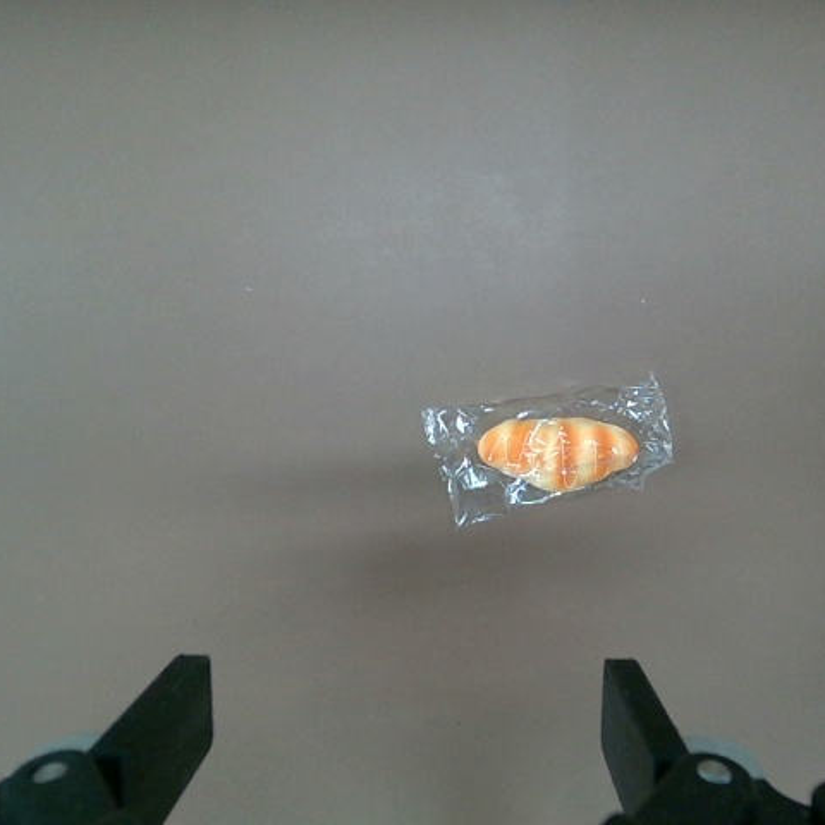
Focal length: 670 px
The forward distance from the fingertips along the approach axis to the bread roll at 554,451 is 0.374 m.
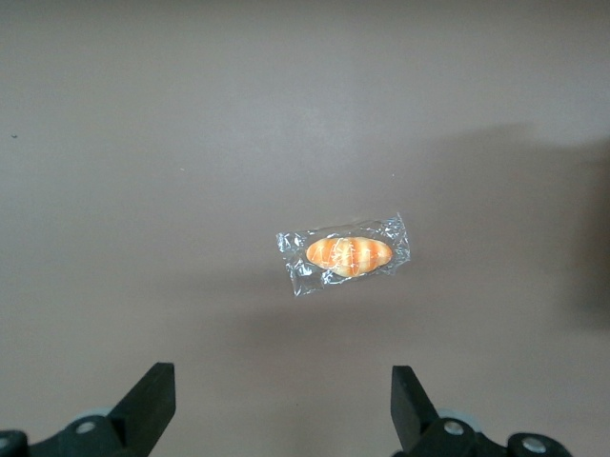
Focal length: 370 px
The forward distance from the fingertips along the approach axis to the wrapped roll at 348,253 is 0.392 m.
